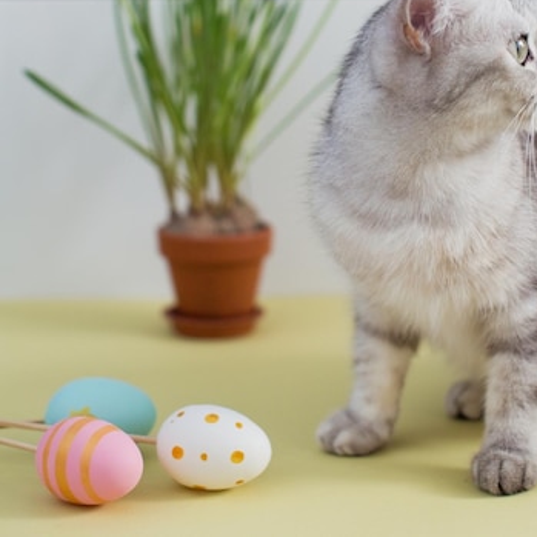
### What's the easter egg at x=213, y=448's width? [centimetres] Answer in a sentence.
A gripper closing on the easter egg at x=213, y=448 needs an opening of about 4.1 centimetres.

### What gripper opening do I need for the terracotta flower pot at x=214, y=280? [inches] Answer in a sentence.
The breadth of the terracotta flower pot at x=214, y=280 is about 2.6 inches.

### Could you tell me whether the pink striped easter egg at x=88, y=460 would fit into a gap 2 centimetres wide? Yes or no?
no

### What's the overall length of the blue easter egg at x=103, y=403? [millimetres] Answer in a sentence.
The length of the blue easter egg at x=103, y=403 is about 54 millimetres.

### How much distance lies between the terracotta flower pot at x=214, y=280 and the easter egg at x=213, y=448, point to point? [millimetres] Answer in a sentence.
A straight line from the terracotta flower pot at x=214, y=280 to the easter egg at x=213, y=448 would be 320 millimetres long.

